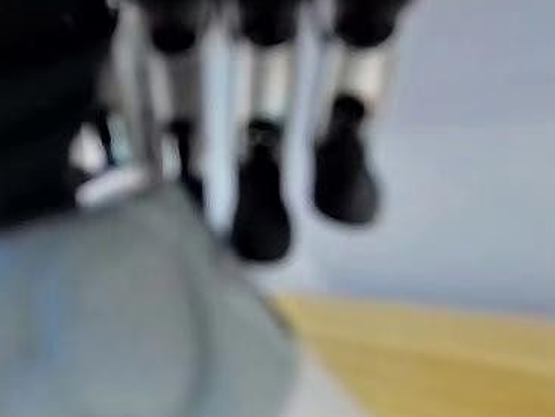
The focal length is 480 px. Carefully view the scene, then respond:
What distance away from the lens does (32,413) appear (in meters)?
0.063

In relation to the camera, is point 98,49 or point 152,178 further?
point 152,178

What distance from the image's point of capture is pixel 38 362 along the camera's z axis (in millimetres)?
66

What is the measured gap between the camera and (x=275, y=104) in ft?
0.322

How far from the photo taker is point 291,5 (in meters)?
0.082

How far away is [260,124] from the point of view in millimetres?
103

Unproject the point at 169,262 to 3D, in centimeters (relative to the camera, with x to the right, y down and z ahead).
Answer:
(-1.9, 0.9, 8.1)

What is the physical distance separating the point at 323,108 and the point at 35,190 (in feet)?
0.184

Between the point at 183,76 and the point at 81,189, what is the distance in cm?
2.8

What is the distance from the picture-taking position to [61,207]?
82 mm

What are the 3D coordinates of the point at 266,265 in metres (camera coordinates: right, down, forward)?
(-0.002, 0.012, 0.098)

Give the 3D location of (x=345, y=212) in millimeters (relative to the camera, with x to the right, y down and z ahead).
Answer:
(14, 1, 98)

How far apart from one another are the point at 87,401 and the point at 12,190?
1.45 inches

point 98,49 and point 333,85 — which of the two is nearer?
point 98,49

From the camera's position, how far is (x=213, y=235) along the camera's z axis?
0.091 meters

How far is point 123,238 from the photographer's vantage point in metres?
0.079

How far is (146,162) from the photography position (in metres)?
0.098

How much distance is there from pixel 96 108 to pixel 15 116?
0.013m

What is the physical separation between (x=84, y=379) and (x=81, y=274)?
0.016 metres

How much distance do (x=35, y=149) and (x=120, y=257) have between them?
0.072 ft
